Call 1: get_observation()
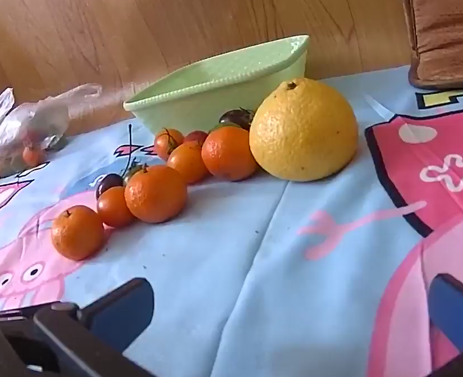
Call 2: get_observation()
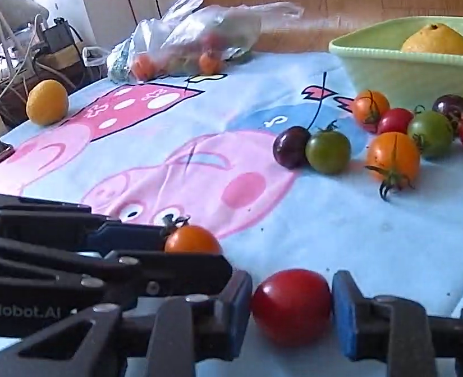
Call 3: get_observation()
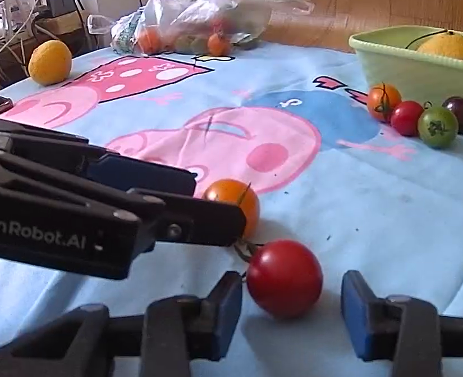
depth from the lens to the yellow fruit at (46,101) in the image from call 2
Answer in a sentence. The estimated depth of the yellow fruit at (46,101) in the image from call 2 from the camera is 51.4 cm.
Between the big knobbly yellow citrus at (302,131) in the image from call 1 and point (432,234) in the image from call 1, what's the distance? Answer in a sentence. A string stretched from the big knobbly yellow citrus at (302,131) in the image from call 1 to point (432,234) in the image from call 1 would measure 8.8 cm.
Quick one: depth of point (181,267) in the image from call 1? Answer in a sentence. The camera is separated from point (181,267) in the image from call 1 by 21.3 cm.
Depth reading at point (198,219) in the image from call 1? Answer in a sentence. From where the picture was taken, point (198,219) in the image from call 1 is about 24.8 cm away.
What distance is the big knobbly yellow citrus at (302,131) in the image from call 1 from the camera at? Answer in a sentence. As far as I can tell, the big knobbly yellow citrus at (302,131) in the image from call 1 is 21.8 cm from the camera.
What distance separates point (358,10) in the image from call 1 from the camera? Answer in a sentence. The camera sees point (358,10) in the image from call 1 at a depth of 42.7 cm.
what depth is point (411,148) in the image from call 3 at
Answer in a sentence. The camera is separated from point (411,148) in the image from call 3 by 25.3 cm.
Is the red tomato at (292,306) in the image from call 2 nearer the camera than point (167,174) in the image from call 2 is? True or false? true
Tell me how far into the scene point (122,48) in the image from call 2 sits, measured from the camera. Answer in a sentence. Along the camera's viewing axis, point (122,48) in the image from call 2 is 58.6 cm out.
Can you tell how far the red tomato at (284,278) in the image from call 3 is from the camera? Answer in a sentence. As far as I can tell, the red tomato at (284,278) in the image from call 3 is 12.9 cm from the camera.
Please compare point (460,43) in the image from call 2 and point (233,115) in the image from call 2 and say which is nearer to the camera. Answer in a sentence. Depth-wise, of point (460,43) in the image from call 2 and point (233,115) in the image from call 2, the nearer is point (460,43) in the image from call 2.
